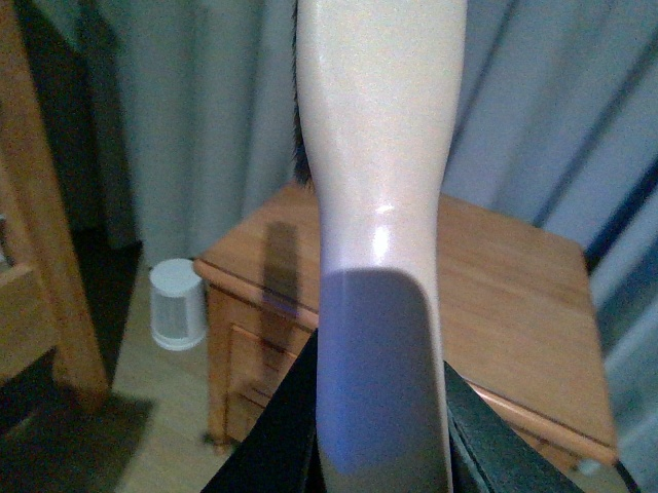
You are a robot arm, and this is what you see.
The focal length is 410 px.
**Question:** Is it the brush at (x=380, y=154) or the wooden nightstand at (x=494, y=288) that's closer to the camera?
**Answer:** Of the wooden nightstand at (x=494, y=288) and the brush at (x=380, y=154), the one nearer the lens is the brush.

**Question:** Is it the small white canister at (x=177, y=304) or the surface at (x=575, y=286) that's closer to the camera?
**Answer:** Of the surface at (x=575, y=286) and the small white canister at (x=177, y=304), the one nearer the lens is the surface at (x=575, y=286).

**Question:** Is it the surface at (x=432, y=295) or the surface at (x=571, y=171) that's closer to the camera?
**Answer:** Of the surface at (x=571, y=171) and the surface at (x=432, y=295), the one nearer the lens is the surface at (x=432, y=295).

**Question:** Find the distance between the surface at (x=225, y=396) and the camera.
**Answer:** The surface at (x=225, y=396) has a depth from the camera of 0.614 meters.

